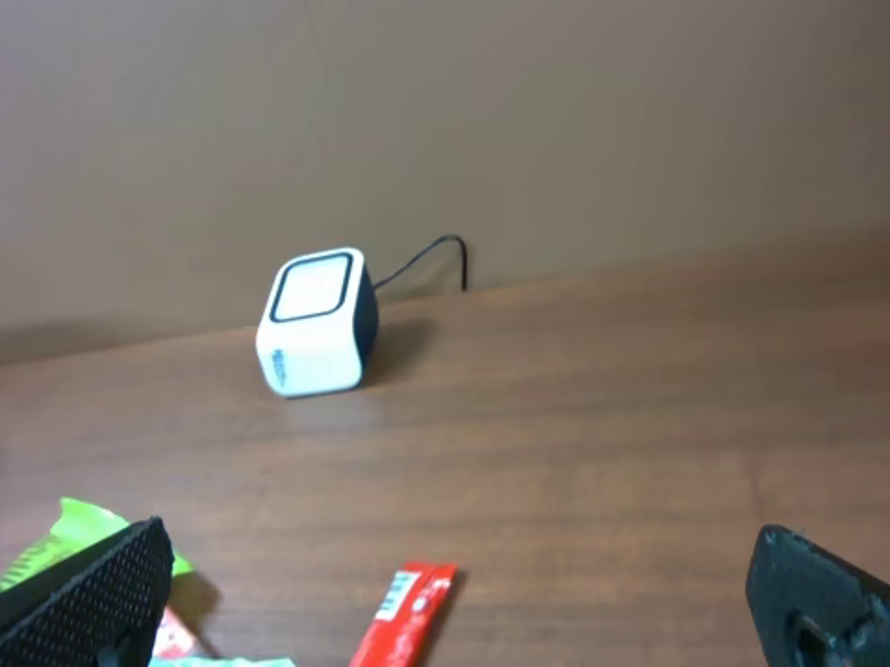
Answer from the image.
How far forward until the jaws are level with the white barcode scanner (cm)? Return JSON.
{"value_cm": 38.6}
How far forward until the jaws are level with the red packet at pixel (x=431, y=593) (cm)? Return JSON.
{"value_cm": 14.7}
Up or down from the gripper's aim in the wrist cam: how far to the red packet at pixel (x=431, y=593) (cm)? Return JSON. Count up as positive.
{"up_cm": -17.3}
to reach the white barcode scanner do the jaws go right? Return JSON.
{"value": false}
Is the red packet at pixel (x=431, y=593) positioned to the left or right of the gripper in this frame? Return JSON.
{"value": "left"}
